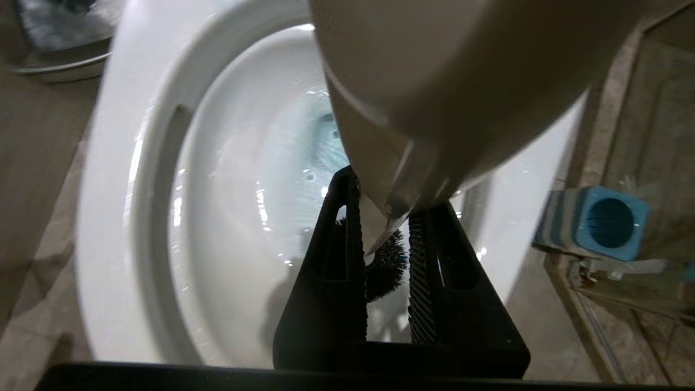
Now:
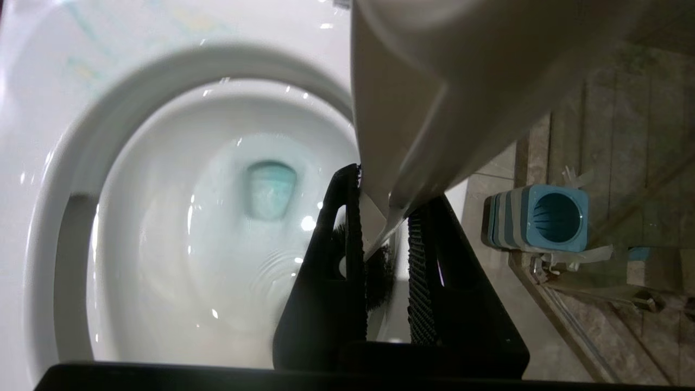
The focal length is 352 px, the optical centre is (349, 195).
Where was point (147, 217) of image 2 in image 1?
[228, 145]
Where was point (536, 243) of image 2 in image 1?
[586, 244]
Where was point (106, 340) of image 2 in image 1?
[182, 250]
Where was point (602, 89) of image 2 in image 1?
[676, 106]
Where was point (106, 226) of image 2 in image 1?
[195, 143]
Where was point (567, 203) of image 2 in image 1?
[623, 210]
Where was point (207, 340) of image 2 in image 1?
[263, 272]
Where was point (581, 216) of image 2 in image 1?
[636, 225]
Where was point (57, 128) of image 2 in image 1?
[180, 36]
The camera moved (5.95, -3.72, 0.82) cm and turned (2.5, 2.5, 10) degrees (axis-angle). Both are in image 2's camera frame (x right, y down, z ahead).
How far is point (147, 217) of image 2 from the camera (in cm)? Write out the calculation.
Match in image 1: (228, 145)
Lens distortion: small
Corrected for the turn = (228, 145) rotated by (-2.5, -2.5, -10) degrees = (206, 183)
Shift in x = 206 - 147 = 59 px
Pixels from centre = 206 - 349 = -143 px
Depth = (focal length * move right - pixels from centre * move ahead) / shift = (352 * 5.95 - (-143) * 0.82) / 59 = (2094.4 - (-117.26)) / 59 = 2211.66 / 59 = 37.5 cm
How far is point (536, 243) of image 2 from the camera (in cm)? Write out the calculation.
Match in image 1: (586, 244)
Lens distortion: small
Corrected for the turn = (586, 244) rotated by (-2.5, -2.5, -10) degrees = (571, 218)
Shift in x = 571 - 536 = 35 px
Pixels from centre = 571 - 349 = 222 px
Depth = (focal length * move right - pixels from centre * move ahead) / shift = (352 * 5.95 - 222 * 0.82) / 35 = (2094.4 - 182.04) / 35 = 1912.36 / 35 = 54.6 cm
